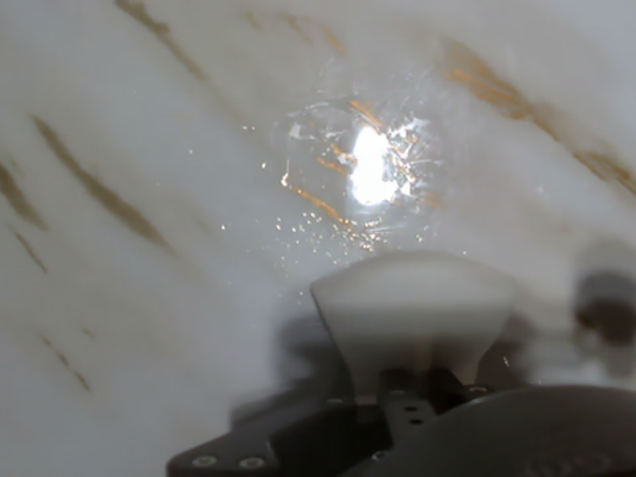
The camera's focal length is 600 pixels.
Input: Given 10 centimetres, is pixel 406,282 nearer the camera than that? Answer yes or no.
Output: No
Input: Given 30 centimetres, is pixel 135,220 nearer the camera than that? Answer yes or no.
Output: Yes
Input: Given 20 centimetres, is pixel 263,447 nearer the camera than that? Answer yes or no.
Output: Yes
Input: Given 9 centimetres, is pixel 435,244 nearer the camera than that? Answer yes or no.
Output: No
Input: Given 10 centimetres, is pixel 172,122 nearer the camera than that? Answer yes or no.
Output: No
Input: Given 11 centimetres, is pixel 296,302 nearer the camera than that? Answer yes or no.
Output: No
